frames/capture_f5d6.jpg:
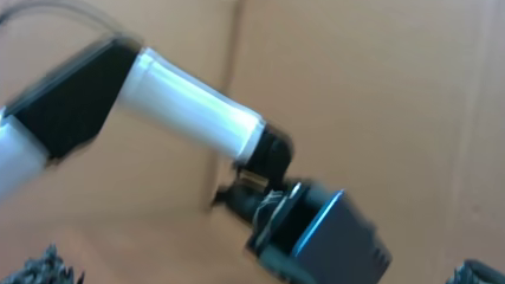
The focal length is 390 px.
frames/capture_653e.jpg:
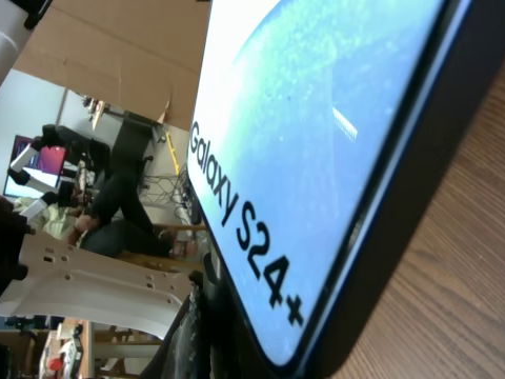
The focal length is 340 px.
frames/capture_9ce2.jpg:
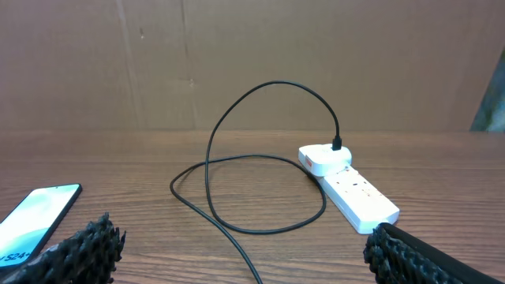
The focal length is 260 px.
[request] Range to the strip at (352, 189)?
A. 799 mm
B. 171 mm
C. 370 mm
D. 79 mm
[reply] C
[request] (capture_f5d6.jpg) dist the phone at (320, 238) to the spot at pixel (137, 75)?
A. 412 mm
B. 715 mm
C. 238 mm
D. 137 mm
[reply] C
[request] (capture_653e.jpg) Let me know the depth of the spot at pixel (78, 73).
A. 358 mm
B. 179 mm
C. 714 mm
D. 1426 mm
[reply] C
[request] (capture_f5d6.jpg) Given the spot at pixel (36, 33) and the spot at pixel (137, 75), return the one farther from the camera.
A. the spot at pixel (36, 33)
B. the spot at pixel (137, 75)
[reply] A
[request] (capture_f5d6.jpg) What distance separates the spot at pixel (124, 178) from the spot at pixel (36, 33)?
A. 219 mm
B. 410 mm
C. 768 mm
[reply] B
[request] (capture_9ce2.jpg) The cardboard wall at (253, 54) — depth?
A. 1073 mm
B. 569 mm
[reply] B
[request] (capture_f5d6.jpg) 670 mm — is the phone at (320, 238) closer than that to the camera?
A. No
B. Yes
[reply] B
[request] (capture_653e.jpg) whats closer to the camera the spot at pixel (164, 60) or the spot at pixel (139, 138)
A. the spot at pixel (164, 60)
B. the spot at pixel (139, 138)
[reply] A
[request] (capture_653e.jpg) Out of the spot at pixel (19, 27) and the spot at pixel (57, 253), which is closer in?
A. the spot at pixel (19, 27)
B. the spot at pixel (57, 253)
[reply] A
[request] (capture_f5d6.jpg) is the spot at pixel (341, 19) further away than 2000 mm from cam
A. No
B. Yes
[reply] A
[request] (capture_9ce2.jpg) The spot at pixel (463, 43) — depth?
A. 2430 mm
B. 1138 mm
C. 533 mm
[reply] C
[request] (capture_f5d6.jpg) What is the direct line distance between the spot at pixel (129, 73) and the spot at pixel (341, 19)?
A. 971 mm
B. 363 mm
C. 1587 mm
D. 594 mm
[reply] D
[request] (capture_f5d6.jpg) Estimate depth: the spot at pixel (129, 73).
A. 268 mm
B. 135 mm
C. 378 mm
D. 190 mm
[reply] C
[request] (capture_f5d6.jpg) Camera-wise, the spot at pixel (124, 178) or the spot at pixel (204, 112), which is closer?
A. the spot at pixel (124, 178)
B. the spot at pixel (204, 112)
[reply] B
